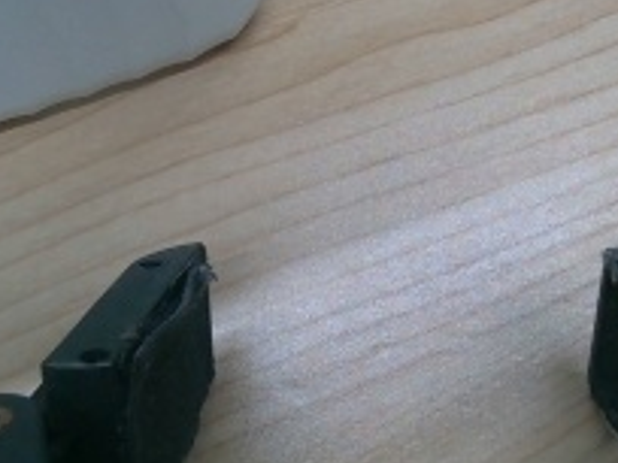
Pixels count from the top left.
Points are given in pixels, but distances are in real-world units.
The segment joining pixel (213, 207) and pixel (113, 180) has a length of 2.1 centimetres.
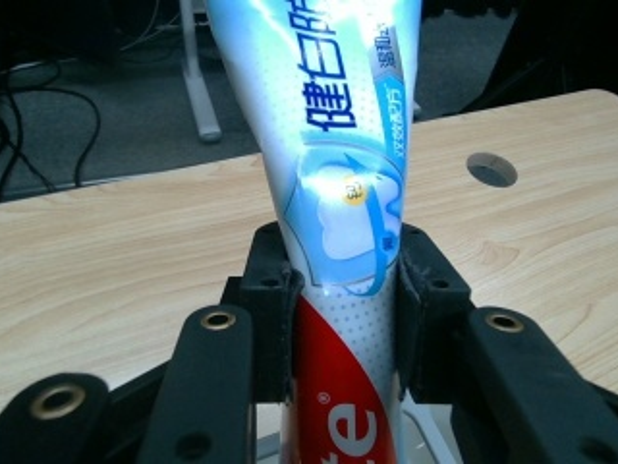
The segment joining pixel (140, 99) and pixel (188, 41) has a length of 26.6 centimetres.
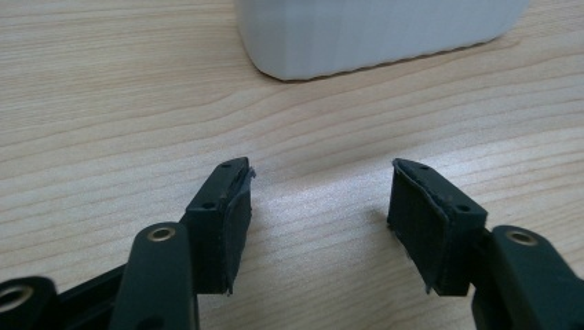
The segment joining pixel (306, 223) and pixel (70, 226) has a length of 8.3 centimetres.
